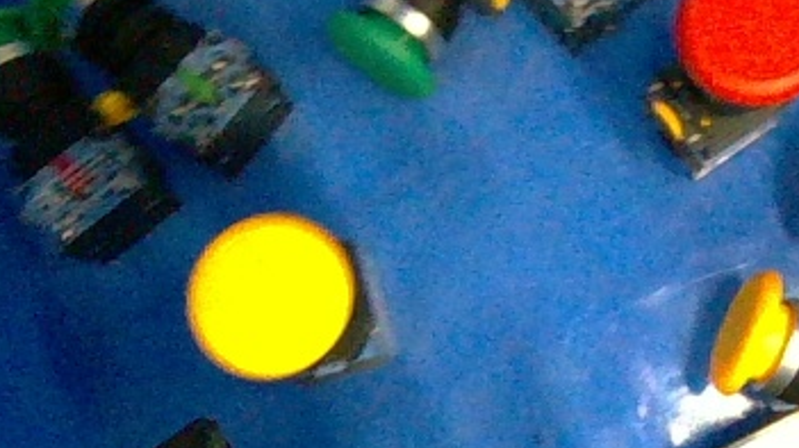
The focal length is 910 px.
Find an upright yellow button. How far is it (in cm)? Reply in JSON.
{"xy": [272, 294], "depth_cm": 20.4}
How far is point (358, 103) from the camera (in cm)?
28.9
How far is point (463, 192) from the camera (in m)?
0.283
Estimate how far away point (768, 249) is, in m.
0.275
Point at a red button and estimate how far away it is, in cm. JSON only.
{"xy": [756, 28], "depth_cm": 22.2}
